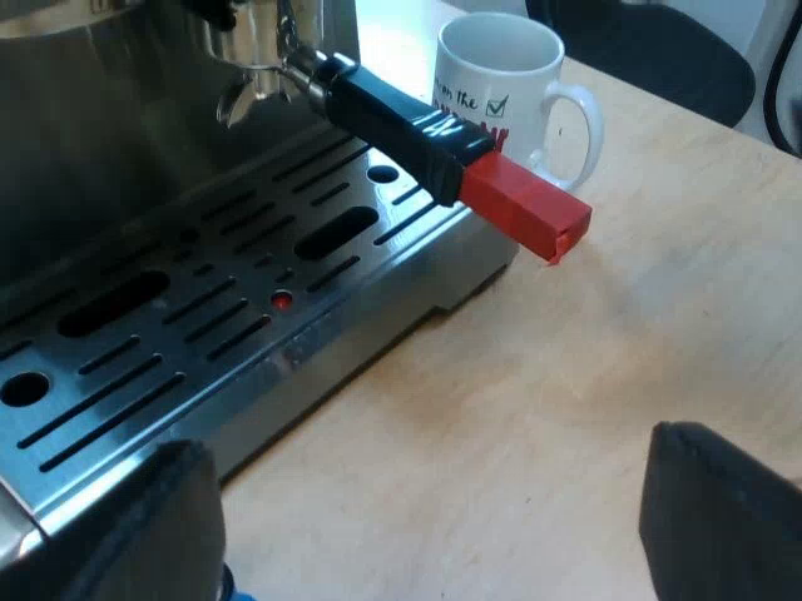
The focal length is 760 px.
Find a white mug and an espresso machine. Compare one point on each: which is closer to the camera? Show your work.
White mug: pixel (489, 90), depth ≈ 47.0 cm
Espresso machine: pixel (216, 253), depth ≈ 38.7 cm
Comparison: 38.7 < 47.0
Answer: espresso machine
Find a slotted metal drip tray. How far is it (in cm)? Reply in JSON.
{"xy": [120, 343], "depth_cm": 34.1}
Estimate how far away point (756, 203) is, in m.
0.549
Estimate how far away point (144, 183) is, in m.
0.390
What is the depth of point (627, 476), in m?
0.379
